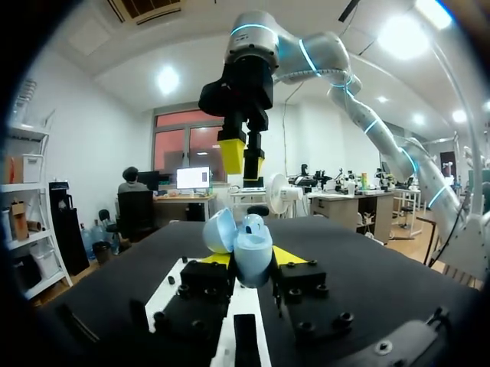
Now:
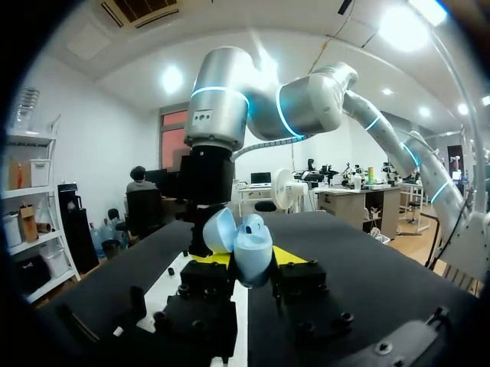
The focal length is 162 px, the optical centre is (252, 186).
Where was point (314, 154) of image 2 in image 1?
[307, 160]
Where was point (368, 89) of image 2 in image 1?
[363, 96]
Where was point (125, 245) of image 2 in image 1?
[115, 247]
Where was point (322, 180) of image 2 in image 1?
[316, 186]
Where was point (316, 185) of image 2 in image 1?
[310, 190]
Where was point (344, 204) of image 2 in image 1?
[337, 209]
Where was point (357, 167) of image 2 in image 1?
[350, 172]
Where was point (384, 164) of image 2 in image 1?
[378, 170]
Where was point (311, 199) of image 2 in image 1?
[304, 205]
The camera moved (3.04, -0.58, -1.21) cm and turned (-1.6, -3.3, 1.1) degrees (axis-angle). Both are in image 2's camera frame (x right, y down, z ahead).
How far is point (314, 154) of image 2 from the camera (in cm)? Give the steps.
Same point in image 1: (307, 160)
Lens distortion: small
Corrected for the turn = (307, 160) rotated by (1.6, 3.3, -1.1) degrees = (317, 154)
Disparity in x = 317 - 314 = 3 px, too small to triangulate
Depth ≈ 261.3 cm
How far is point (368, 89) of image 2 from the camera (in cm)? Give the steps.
Same point in image 1: (363, 96)
Lens distortion: too large to triangulate
Depth ≈ 199.1 cm
